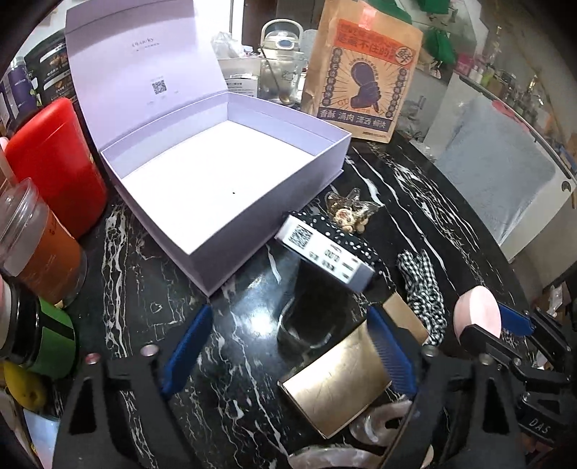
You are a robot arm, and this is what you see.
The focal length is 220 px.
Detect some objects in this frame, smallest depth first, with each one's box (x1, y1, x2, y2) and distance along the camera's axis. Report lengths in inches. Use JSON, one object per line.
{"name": "gold box", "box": [278, 321, 391, 439], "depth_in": 4.1}
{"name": "black white checkered scrunchie", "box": [397, 250, 447, 346], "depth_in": 6.0}
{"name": "small plastic wrapped trinket", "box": [325, 188, 380, 234], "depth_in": 7.4}
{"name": "lavender gift box", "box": [66, 0, 351, 295], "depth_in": 9.6}

